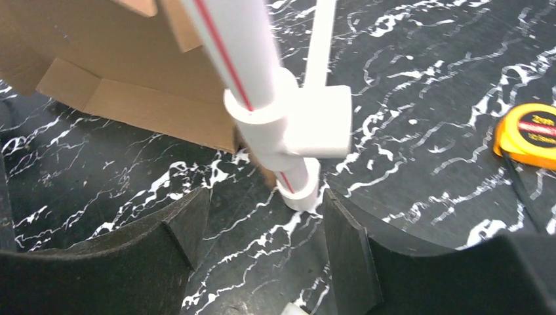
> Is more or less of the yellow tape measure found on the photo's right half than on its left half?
more
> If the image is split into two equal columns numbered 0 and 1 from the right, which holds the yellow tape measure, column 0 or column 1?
column 0
